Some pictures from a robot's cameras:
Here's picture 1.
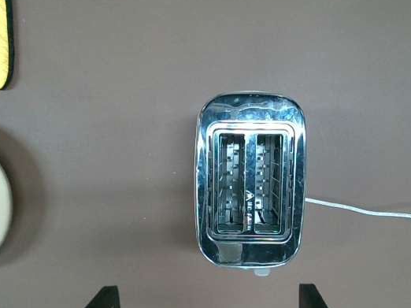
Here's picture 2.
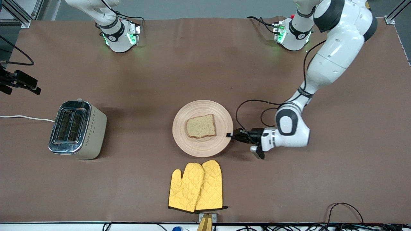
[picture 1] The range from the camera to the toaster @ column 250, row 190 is 42.6 cm.
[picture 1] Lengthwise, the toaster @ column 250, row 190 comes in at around 24.5 cm.
